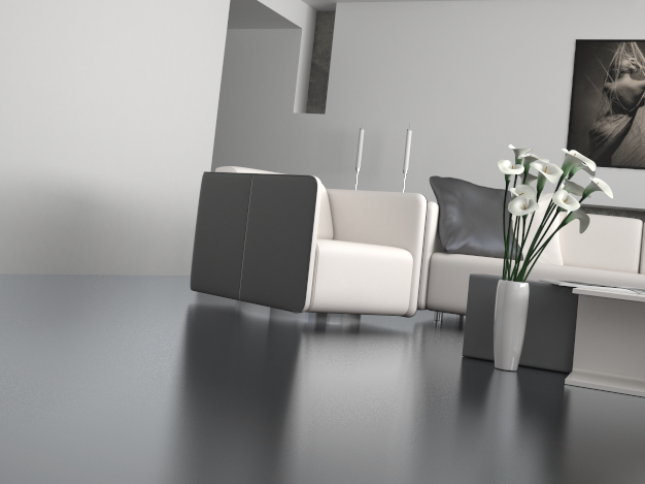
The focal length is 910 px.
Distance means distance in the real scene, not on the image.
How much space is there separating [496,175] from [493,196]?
7.00 ft

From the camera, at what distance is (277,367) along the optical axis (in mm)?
2683

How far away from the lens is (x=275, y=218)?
4188 millimetres

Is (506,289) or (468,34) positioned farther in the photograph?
(468,34)

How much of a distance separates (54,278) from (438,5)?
430 cm

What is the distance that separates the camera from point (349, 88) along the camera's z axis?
8.00 m

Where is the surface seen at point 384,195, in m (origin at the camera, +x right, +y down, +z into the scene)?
(0.32, -0.24, 4.67)

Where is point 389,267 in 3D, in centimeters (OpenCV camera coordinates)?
(32, 12, 437)

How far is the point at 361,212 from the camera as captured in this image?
4.78 metres

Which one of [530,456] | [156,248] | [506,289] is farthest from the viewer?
[156,248]

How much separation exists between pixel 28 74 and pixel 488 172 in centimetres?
401

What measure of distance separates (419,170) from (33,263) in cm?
369

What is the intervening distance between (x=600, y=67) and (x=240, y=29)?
3237mm

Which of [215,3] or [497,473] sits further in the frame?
[215,3]

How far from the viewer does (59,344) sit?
2611mm

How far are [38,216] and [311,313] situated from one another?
1.82 metres

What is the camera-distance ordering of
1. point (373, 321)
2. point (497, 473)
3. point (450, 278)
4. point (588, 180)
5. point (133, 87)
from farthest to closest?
point (588, 180) > point (133, 87) > point (450, 278) > point (373, 321) > point (497, 473)

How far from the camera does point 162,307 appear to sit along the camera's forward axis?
161 inches

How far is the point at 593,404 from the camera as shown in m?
2.75

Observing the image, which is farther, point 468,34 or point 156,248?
point 468,34

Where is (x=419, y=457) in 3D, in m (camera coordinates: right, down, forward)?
(0.18, 0.40, 1.77)

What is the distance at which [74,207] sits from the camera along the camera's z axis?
5390mm

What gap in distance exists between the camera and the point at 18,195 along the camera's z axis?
4.91m
